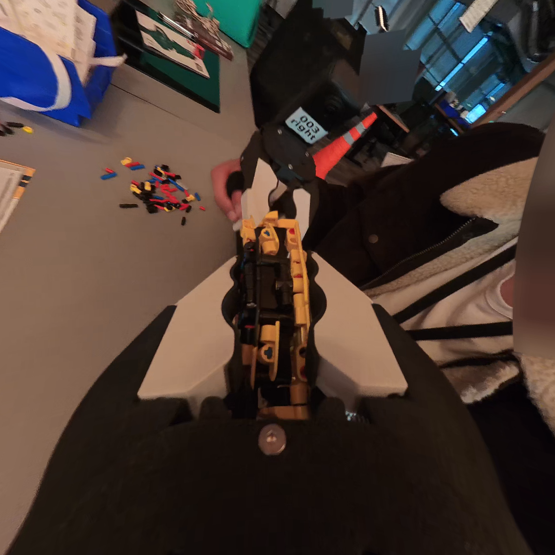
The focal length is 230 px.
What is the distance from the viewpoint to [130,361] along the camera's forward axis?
70 millimetres

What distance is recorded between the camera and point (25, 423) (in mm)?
206

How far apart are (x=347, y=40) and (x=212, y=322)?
131.8cm

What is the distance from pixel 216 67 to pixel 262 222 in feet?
3.13

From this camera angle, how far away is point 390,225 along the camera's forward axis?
351 millimetres

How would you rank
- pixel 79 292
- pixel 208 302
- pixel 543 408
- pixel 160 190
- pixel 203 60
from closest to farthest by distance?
pixel 208 302, pixel 543 408, pixel 79 292, pixel 160 190, pixel 203 60

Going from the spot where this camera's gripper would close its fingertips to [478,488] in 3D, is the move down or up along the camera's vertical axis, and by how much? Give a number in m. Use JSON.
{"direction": "down", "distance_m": 0.056}

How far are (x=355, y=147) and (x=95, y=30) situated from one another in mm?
3460

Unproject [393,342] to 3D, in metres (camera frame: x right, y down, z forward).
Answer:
(0.039, 0.021, 0.077)

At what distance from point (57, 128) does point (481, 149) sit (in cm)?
61.6

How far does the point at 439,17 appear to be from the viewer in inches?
176.92

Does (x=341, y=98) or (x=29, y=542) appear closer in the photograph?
(x=29, y=542)

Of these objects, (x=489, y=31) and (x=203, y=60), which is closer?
(x=203, y=60)

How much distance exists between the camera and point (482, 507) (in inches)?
1.72

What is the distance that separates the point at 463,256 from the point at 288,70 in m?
1.20

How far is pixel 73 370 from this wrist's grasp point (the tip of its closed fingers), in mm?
252

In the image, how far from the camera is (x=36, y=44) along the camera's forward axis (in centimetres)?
28.8

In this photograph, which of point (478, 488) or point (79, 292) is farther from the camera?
point (79, 292)

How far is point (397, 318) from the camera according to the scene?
333 millimetres

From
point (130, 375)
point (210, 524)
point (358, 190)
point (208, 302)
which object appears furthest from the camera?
point (358, 190)

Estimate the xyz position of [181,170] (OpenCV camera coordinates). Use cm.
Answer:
(-19.1, -21.3, 46.1)

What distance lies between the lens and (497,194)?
26.4 centimetres

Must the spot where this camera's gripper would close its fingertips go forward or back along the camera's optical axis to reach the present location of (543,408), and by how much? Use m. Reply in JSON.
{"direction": "forward", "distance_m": 0.043}

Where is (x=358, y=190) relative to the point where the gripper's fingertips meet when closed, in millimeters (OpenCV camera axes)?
(155, -150, 291)

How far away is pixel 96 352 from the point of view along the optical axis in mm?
256

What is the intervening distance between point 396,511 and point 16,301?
35.5 cm

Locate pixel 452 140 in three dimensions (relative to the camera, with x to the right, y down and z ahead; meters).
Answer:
(0.254, -0.199, 0.338)
